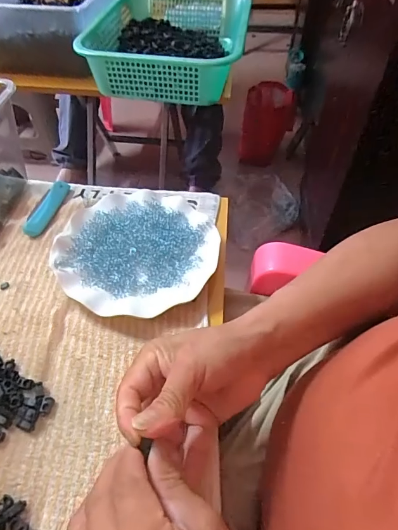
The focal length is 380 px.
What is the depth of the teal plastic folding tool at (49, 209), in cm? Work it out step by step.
Opposite edges: (67, 183), (27, 236)
Actual size across the view ≈ 8.9 cm
Size in the image = √((67 - 27)² + (236 - 183)²) = 66 px
Distance = focal length · actual size / size in the image = 380 · 8.9 / 66 = 51.2 cm
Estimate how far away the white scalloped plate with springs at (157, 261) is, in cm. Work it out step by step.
Opposite edges: (49, 254), (218, 254)
Actual size across the view ≈ 19.9 cm
Size in the image = 218 - 49 = 169 px
Distance = focal length · actual size / size in the image = 380 · 19.9 / 169 = 44.7 cm
